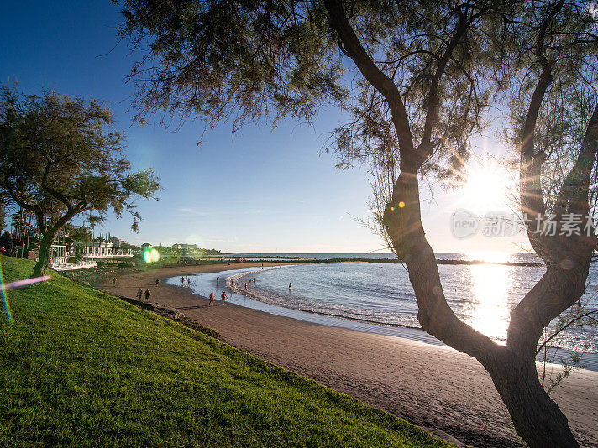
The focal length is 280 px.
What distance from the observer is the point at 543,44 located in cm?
423

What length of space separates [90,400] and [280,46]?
6416 millimetres

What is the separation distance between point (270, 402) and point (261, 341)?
33.6 ft

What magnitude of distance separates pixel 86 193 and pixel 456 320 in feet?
60.4

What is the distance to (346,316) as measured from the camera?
25.6m

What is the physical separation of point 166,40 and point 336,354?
47.1 feet

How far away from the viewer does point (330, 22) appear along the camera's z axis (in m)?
3.80

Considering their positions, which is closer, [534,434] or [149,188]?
[534,434]

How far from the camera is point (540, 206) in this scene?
3.44 metres

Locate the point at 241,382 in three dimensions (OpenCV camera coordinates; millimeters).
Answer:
(-1370, 3822, 6659)

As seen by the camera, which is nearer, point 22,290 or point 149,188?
point 22,290

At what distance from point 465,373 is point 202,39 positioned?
16.3 metres

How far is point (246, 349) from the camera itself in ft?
43.0

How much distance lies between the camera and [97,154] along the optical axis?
50.9 ft

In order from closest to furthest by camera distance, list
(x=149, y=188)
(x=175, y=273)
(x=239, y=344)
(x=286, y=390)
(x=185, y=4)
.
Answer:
(x=185, y=4) < (x=286, y=390) < (x=239, y=344) < (x=149, y=188) < (x=175, y=273)

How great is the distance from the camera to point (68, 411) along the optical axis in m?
4.03

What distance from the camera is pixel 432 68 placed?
190 inches

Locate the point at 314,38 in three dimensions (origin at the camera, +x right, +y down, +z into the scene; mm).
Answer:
(273, -3176, 4720)

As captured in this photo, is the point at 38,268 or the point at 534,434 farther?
the point at 38,268

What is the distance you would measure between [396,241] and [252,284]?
46912 mm

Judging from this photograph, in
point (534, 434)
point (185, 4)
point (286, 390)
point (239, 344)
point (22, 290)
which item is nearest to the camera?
point (534, 434)

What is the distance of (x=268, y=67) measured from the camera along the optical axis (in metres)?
4.68

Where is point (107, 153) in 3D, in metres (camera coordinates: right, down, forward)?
(-10.93, -4.00, 15.97)
